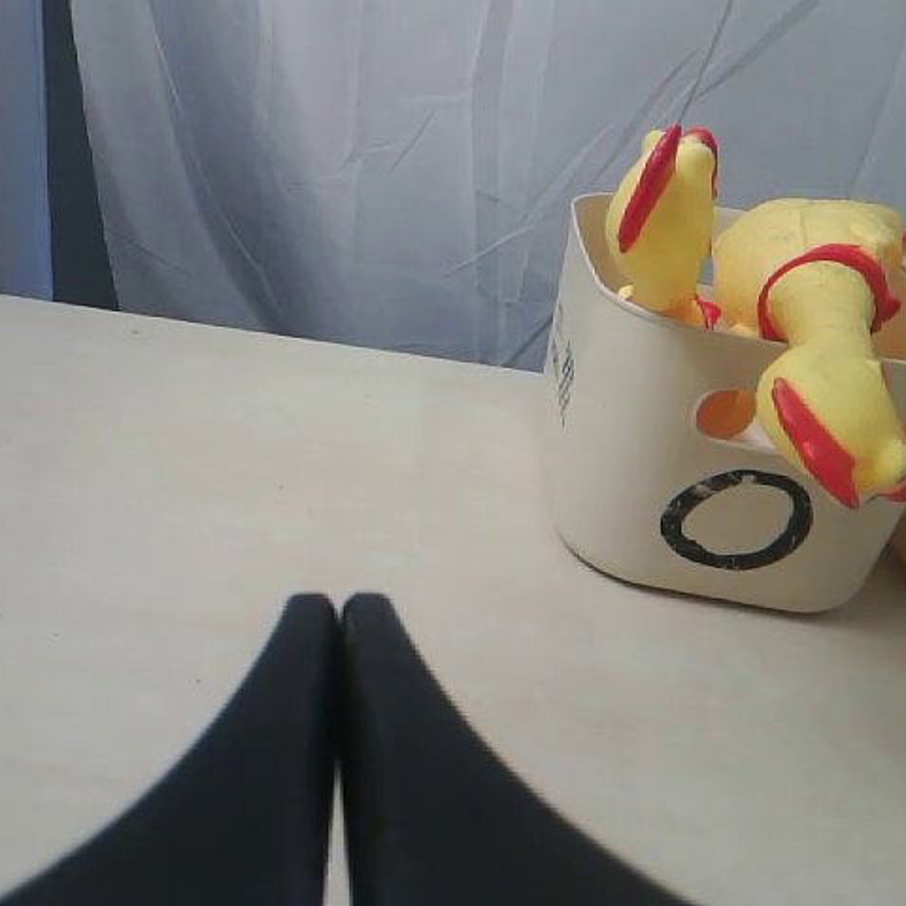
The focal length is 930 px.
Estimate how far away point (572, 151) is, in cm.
75.6
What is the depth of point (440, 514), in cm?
50.9
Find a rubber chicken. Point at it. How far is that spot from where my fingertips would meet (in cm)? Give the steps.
Where the fingertips would meet: at (344, 658), depth ≈ 12.0 cm
Rubber chicken: at (663, 206), depth ≈ 33.3 cm
Forward = object depth - fingertip depth = 33.3 - 12.0 = 21.3 cm
Right of the fingertips ≈ 11.7 cm
Down from the fingertips ≈ -10.5 cm
Straight-line distance = sqrt(forward^2 + right^2 + down^2) = sqrt(21.3^2 + 11.7^2 + (-10.5)^2) = 26.5 cm
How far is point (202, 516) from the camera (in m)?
0.482
